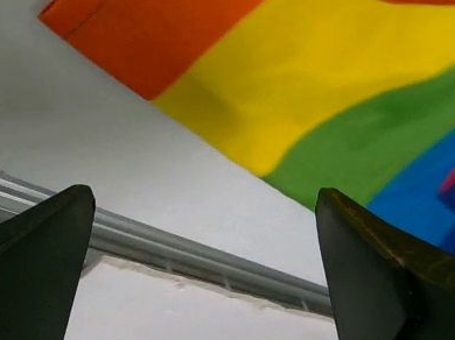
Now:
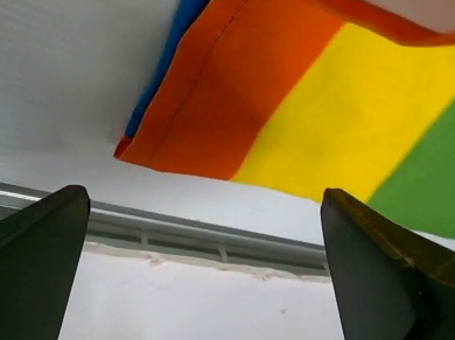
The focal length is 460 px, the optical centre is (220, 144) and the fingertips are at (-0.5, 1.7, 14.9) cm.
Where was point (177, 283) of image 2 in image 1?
[195, 306]
